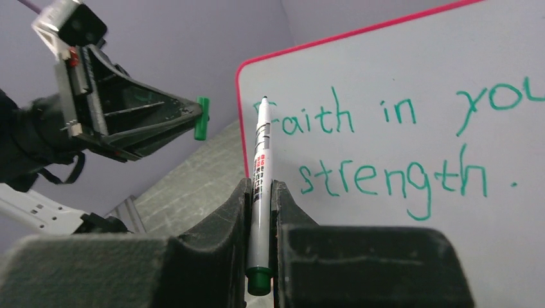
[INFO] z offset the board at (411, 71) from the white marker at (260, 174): 0.131 meters
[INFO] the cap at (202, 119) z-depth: 0.248 meters
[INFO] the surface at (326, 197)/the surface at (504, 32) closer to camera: the surface at (504, 32)
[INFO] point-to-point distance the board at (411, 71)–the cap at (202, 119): 0.205 meters
